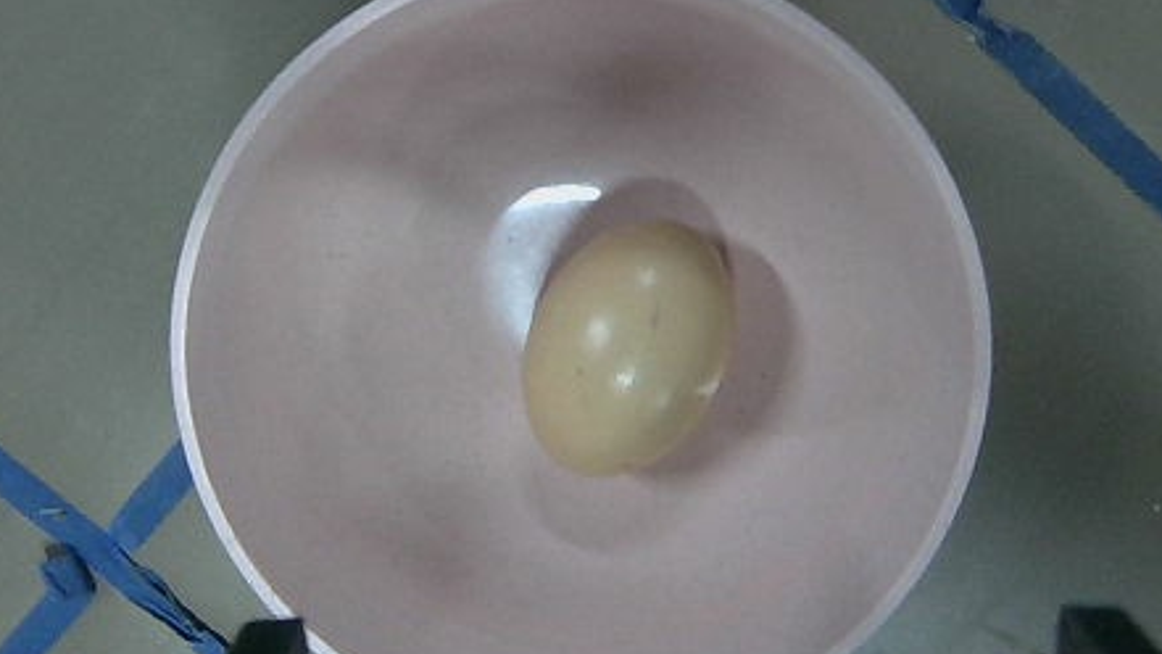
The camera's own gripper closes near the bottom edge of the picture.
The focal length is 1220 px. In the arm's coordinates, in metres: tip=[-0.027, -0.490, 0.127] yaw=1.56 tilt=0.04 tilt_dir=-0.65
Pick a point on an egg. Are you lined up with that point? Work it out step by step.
Egg: at (628, 346)
Going straight down, the gripper lands at: (651, 426)
Gap right in the image: about -0.005 m
Gap up in the image: about 0.017 m
Image right, in the arm's axes = (cos(yaw), sin(yaw)) = (cos(1.56), sin(1.56)) = (0.011, 1.000)
Image up, in the arm's axes = (-sin(yaw), cos(yaw)) = (-1.000, 0.011)
Move = gap right * image right + gap up * image up = -0.005 * (0.011, 1.000) + 0.017 * (-1.000, 0.011) = (-0.017, -0.005) m
Target = tip + move = (-0.027, -0.490) + (-0.017, -0.005) = (-0.044, -0.495) m
Distance to move = sqrt((-0.017)^2 + (-0.005)^2) = 0.018 m
Lined up (within 0.02 m)? 0.018 < 0.02, so yes
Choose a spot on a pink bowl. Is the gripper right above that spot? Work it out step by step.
Pink bowl: at (515, 104)
Going straight down, the gripper lands at: (651, 426)
Gap right in the image: about -0.030 m
Gap up in the image: about 0.065 m
Image right, in the arm's axes = (cos(yaw), sin(yaw)) = (cos(1.56), sin(1.56)) = (0.011, 1.000)
Image up, in the arm's axes = (-sin(yaw), cos(yaw)) = (-1.000, 0.011)
Move = gap right * image right + gap up * image up = -0.030 * (0.011, 1.000) + 0.065 * (-1.000, 0.011) = (-0.065, -0.029) m
Target = tip + move = (-0.027, -0.490) + (-0.065, -0.029) = (-0.092, -0.519) m
Distance to move = sqrt((-0.065)^2 + (-0.029)^2) = 0.071 m
Lined up (within 0.02 m)? 0.071 >= 0.02, so no
